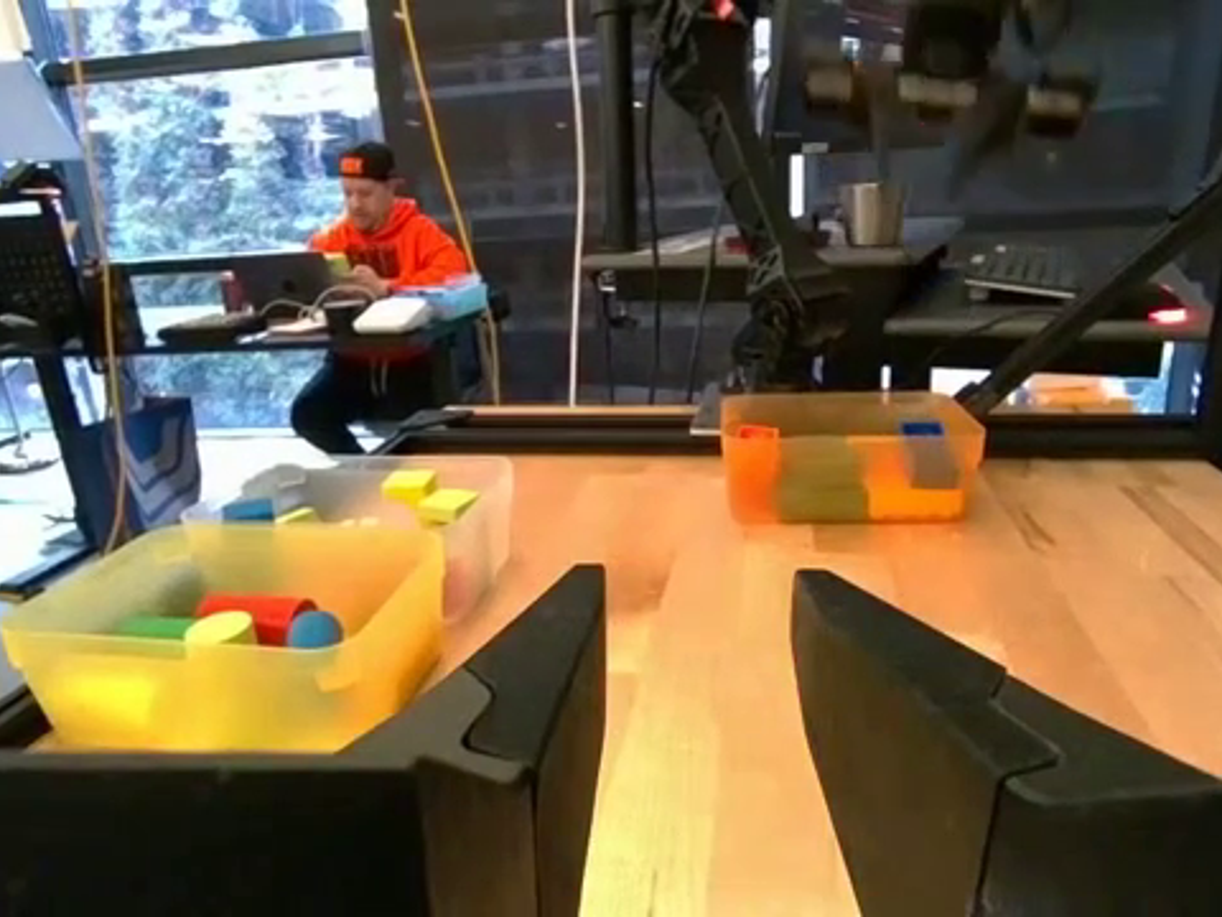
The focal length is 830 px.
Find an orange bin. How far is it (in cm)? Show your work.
Position in the image: (866, 457)
Endpoints: (724, 457), (981, 457)
Size in the image = 981 − 724 = 257 px
Actual size ≈ 17.9 cm
Depth = focal length × actual size ÷ size in the image = 830 × 17.9 ÷ 257 = 57.8 cm
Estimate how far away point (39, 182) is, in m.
2.115
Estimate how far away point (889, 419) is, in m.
0.685
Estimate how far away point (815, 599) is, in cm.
9.6
